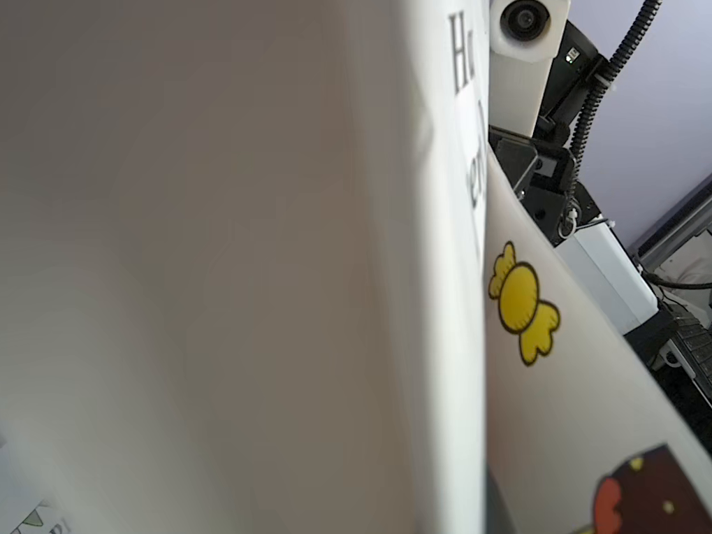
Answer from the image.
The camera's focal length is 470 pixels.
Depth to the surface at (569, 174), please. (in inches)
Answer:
8.9 inches
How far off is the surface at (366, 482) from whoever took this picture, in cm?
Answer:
5.5 centimeters
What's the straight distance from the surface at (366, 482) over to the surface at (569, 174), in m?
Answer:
0.212 meters
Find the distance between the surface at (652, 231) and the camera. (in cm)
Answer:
71.2 centimeters
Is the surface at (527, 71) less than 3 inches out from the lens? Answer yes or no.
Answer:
No
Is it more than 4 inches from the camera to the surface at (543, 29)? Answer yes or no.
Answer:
Yes
